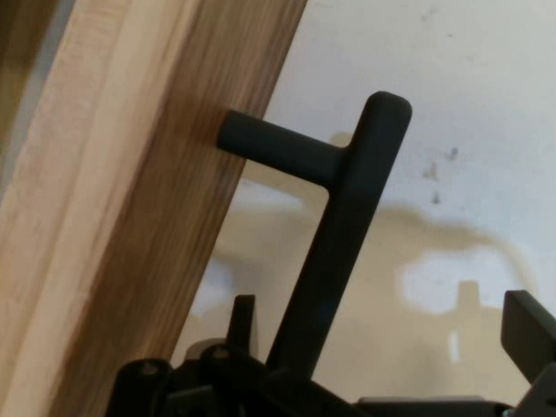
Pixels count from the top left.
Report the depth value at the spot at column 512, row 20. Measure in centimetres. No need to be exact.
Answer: 23 cm
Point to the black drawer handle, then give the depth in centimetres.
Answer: column 336, row 230, 17 cm
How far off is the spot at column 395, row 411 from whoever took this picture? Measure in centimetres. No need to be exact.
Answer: 11 cm
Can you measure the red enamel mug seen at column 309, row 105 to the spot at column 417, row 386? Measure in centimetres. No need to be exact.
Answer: I can't find the red enamel mug in this picture.
